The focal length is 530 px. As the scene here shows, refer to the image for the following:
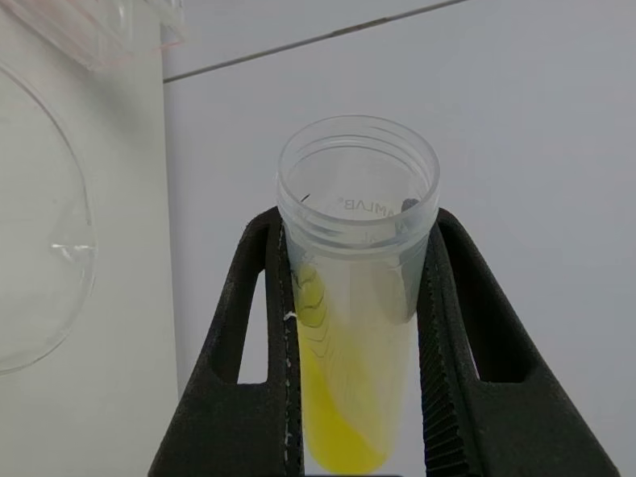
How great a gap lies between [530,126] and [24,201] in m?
0.32

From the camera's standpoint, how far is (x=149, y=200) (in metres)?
0.40

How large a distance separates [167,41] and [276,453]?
461 millimetres

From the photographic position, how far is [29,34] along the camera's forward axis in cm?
29.8

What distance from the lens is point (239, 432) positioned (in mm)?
74

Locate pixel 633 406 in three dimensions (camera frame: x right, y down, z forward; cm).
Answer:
(19.2, 10.3, 32.0)

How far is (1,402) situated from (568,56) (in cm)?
40.3

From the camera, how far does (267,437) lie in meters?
0.07

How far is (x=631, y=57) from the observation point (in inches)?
14.16

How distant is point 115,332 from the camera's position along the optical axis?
328mm

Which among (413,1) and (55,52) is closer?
(55,52)

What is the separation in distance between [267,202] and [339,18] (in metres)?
0.16

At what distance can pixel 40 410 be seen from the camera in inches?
10.14

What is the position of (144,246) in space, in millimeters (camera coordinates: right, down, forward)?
(-126, 6, 380)

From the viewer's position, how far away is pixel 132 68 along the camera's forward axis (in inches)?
16.03

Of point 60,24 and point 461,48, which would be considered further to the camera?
point 461,48

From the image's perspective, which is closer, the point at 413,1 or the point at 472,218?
the point at 472,218

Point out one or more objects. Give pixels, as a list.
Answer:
- clear test tube [354, 286]
